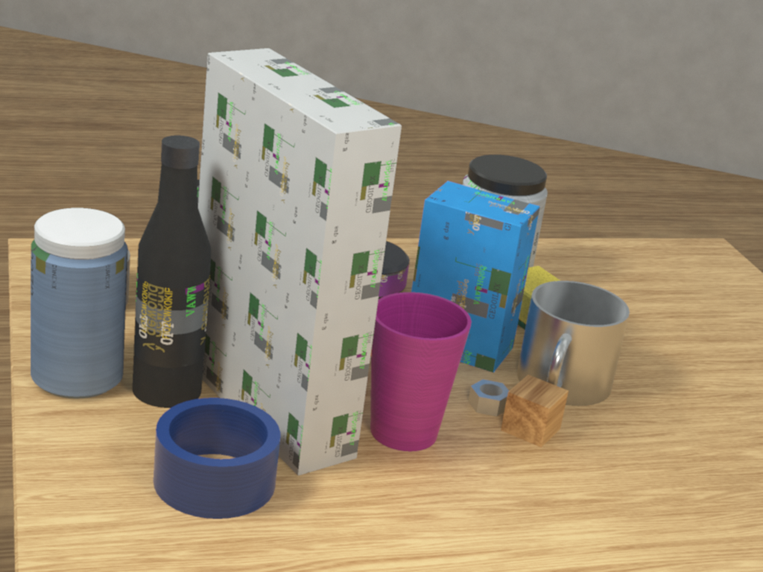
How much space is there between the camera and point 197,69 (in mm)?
4015

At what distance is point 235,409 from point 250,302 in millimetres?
88

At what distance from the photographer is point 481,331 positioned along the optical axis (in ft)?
3.994

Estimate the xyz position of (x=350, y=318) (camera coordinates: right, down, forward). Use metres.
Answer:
(-0.024, 0.025, 0.998)

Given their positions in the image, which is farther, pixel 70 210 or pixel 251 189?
pixel 70 210

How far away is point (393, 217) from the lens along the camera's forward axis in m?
3.172

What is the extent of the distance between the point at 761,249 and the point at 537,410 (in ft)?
7.622

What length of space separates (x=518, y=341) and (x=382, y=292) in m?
0.149

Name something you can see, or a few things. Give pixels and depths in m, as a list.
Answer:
- block [534,410]: 1.114 m
- box [477,264]: 1.193 m

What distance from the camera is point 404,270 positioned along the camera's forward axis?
1341 millimetres

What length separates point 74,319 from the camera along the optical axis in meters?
1.062

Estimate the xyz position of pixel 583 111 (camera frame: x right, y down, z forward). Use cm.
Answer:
(59.2, -51.2, 379.4)

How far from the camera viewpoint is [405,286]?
1363 millimetres

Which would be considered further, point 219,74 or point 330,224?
point 219,74

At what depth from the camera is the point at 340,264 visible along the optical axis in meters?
0.968

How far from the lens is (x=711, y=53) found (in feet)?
11.919

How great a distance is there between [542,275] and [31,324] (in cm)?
52.9

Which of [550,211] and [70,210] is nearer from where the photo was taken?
[70,210]
